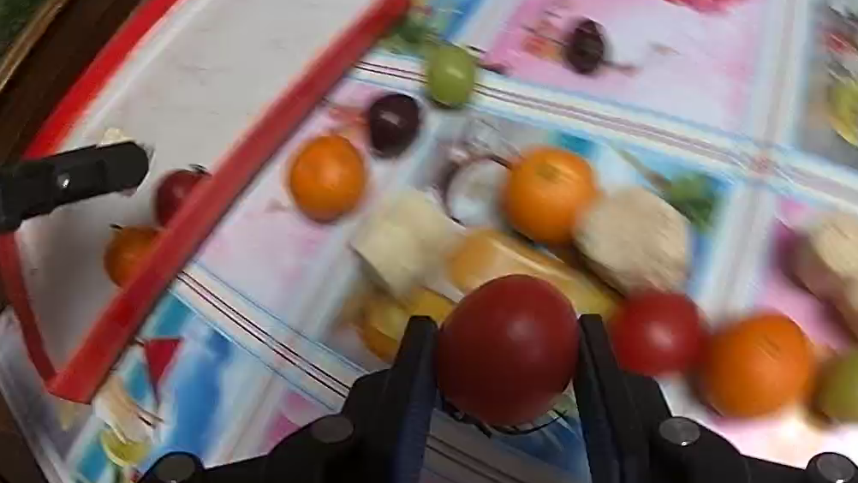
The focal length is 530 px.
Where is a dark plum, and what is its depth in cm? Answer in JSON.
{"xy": [394, 123], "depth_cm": 21.8}
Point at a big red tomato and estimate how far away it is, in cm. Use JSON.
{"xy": [508, 360], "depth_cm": 10.2}
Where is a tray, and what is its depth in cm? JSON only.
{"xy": [208, 48], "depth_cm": 30.6}
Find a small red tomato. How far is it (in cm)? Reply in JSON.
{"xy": [178, 189], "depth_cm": 21.7}
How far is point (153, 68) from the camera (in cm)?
31.4
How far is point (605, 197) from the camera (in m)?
0.171
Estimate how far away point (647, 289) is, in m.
0.159
